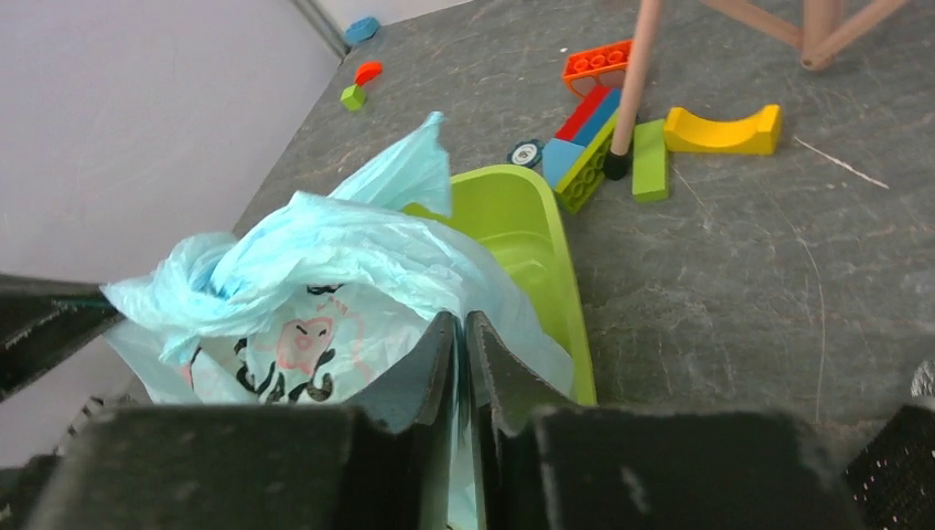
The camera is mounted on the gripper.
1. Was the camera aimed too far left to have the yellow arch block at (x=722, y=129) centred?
yes
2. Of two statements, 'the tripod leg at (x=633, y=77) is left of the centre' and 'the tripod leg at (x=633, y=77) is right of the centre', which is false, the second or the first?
the first
